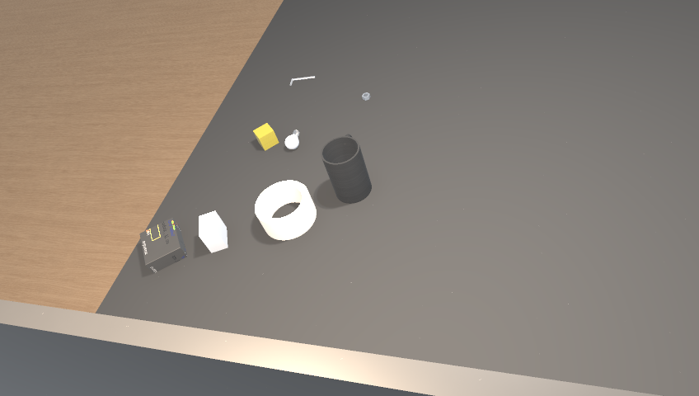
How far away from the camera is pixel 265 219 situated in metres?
0.898

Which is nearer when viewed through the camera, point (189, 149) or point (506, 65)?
point (506, 65)

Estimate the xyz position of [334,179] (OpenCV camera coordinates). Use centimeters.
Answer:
(-2.7, -3.3, 90.1)

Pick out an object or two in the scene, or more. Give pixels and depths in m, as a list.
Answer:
- box (162, 245): 0.942 m
- bulb (293, 140): 1.057 m
- mug (348, 172): 0.880 m
- block (213, 232): 0.904 m

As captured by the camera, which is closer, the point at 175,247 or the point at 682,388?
the point at 682,388

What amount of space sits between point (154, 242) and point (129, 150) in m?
1.994

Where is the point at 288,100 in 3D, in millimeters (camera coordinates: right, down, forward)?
(-144, -230, 1200)

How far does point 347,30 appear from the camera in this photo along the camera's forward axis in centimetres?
134.3

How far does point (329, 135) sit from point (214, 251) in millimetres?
339

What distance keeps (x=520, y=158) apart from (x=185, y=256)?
2.095 ft

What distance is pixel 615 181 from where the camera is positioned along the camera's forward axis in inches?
32.82

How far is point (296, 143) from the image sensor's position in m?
1.061

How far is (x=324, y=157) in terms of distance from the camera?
90.1cm

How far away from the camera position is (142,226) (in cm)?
232.3

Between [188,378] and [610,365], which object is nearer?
[188,378]

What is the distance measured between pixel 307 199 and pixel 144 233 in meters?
0.330

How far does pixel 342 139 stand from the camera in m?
0.909

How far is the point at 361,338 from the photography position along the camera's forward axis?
759 mm
